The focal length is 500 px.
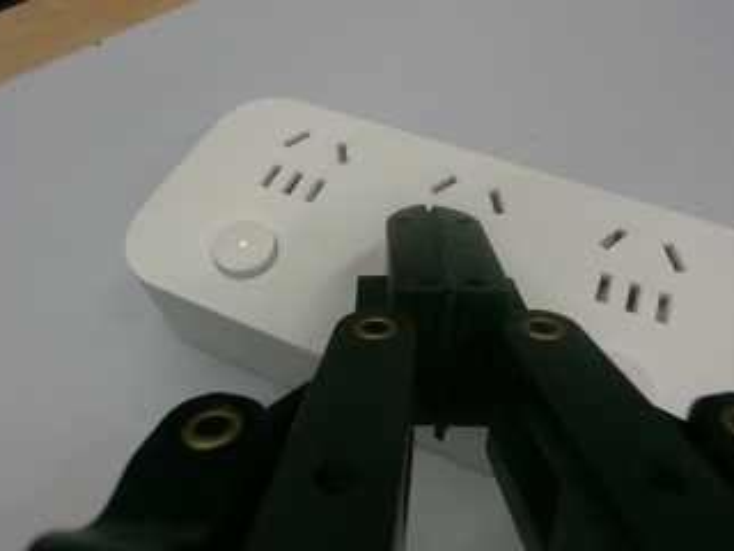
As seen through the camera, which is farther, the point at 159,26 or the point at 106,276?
the point at 159,26

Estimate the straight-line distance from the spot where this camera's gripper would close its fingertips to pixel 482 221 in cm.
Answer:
2.2

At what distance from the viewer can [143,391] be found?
0.137 m

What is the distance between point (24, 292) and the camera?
15.6 cm

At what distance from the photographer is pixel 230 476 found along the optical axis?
0.055 metres

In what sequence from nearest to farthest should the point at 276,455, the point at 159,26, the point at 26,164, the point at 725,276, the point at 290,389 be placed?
the point at 276,455
the point at 725,276
the point at 290,389
the point at 26,164
the point at 159,26

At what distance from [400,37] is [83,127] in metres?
0.131

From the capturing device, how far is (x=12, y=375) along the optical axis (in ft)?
0.466

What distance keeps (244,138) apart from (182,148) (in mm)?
56

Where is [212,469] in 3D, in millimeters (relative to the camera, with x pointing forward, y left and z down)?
(56, 17, 21)

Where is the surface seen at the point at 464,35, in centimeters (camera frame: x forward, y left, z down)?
(21.2, -4.2, -10.3)

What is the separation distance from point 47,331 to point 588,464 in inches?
5.94

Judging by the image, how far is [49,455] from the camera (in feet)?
0.425

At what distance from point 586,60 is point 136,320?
0.633 ft

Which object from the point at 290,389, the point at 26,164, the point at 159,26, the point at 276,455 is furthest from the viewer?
the point at 159,26

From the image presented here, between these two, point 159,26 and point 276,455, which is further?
point 159,26

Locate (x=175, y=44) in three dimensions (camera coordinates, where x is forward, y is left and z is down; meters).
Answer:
(0.219, 0.083, -0.100)

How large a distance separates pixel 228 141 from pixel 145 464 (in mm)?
103

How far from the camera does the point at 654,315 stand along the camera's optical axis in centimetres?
10.5

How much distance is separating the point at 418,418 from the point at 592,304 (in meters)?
0.049

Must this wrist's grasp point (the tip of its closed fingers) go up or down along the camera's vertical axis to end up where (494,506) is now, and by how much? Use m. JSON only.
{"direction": "down", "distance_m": 0.052}

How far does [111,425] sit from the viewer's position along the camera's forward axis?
0.434 feet

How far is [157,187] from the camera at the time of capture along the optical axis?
17.6cm

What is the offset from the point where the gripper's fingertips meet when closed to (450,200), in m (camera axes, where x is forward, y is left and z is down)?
(0.014, -0.006, -0.021)

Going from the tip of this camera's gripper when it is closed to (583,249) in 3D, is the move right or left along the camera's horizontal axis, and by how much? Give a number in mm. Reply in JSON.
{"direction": "right", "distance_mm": 35}

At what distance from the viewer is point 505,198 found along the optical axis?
124 mm

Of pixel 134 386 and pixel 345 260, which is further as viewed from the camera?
pixel 134 386
